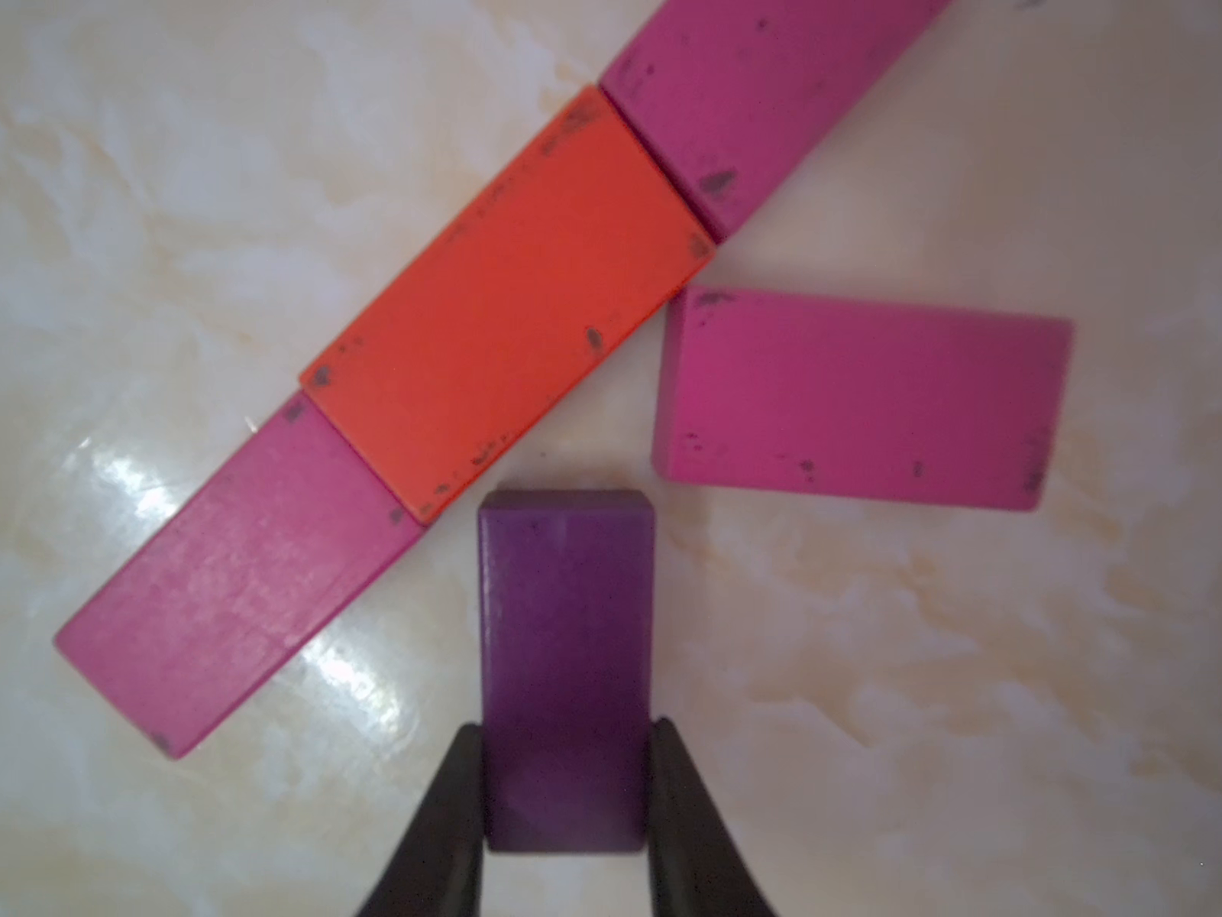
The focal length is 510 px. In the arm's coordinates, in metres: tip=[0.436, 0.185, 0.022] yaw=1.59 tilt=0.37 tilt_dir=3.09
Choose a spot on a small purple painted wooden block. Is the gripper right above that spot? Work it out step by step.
Small purple painted wooden block: pixel (734, 81)
Where the gripper would land: (554, 753)
Gap right in the image ≈ 0.024 m
Gap up in the image ≈ 0.105 m
Image right, in the arm's axes = (cos(yaw), sin(yaw)) = (cos(1.59), sin(1.59)) = (-0.019, 1.000)
Image up, in the arm's axes = (-sin(yaw), cos(yaw)) = (-1.000, -0.019)
Move = gap right · image right + gap up · image up = 0.024 · (-0.019, 1.000) + 0.105 · (-1.000, -0.019) = (-0.105, 0.022) m
Target = tip + move = (0.436, 0.185) + (-0.105, 0.022) = (0.331, 0.207) m
Distance to move = √((-0.105)² + 0.022²) = 0.107 m
Lined up (within 0.02 m)? 0.107 ≥ 0.02, so no
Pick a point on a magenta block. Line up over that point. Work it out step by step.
Magenta block: pixel (295, 526)
Where the gripper would land: (554, 753)
Gap right in the image ≈ -0.043 m
Gap up in the image ≈ 0.041 m
Image right, in the arm's axes = (cos(yaw), sin(yaw)) = (cos(1.59), sin(1.59)) = (-0.019, 1.000)
Image up, in the arm's axes = (-sin(yaw), cos(yaw)) = (-1.000, -0.019)
Move = gap right · image right + gap up · image up = -0.043 · (-0.019, 1.000) + 0.041 · (-1.000, -0.019) = (-0.040, -0.044) m
Target = tip + move = (0.436, 0.185) + (-0.040, -0.044) = (0.396, 0.141) m
Distance to move = √((-0.040)² + (-0.044)²) = 0.059 m
Already lined up (within 0.02 m)? 0.059 ≥ 0.02, so no
